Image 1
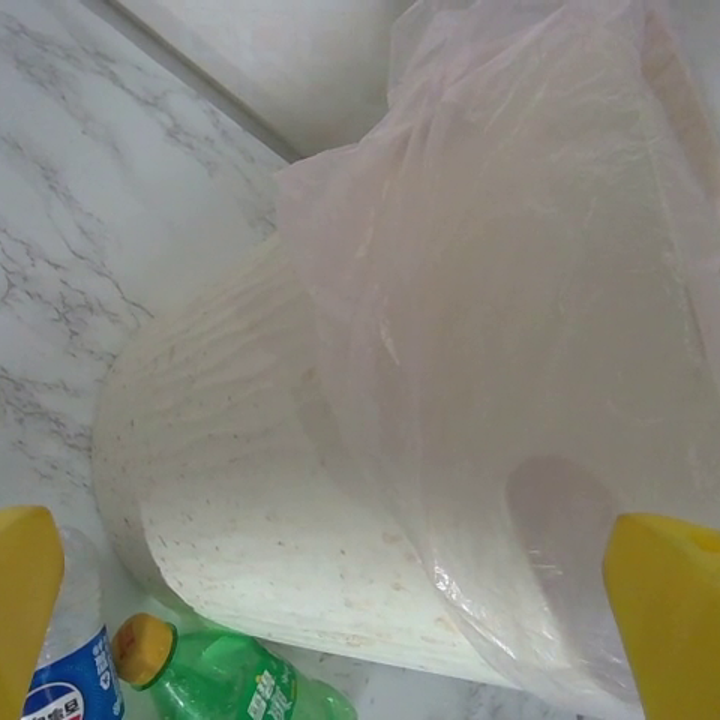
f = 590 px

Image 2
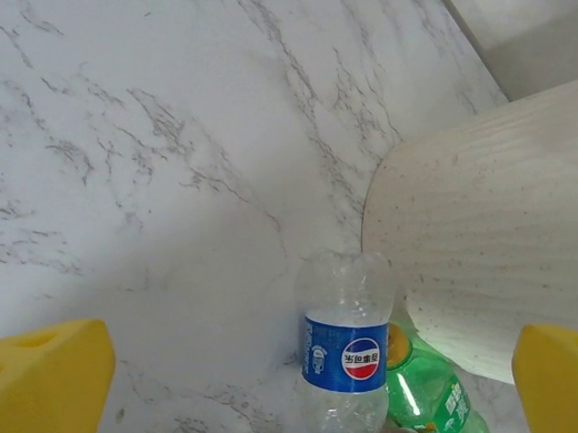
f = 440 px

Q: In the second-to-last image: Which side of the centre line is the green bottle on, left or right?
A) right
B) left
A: B
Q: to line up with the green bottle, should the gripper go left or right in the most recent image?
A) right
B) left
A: A
